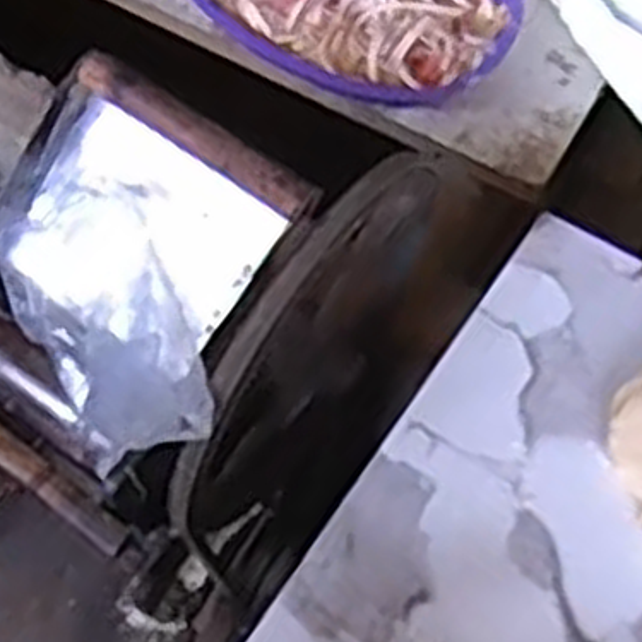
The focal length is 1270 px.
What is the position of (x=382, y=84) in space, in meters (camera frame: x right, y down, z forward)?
(0.053, -0.201, 1.076)

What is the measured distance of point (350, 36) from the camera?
3.505 ft

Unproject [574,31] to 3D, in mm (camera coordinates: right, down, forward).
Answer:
(226, -258, 1136)

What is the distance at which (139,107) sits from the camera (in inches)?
28.84

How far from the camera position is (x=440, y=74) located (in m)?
1.090

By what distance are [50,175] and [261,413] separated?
0.197m

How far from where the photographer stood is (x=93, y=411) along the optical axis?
2.331ft

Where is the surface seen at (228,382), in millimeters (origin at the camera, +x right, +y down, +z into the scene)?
(-47, 30, 648)

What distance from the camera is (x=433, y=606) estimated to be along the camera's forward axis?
70.5cm

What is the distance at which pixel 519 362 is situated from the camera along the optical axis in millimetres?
781

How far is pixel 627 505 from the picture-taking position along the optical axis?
733 mm

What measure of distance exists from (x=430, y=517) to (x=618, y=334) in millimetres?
168

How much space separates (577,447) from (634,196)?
61.2 cm

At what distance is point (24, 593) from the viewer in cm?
91.5

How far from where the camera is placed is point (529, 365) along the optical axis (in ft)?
2.559
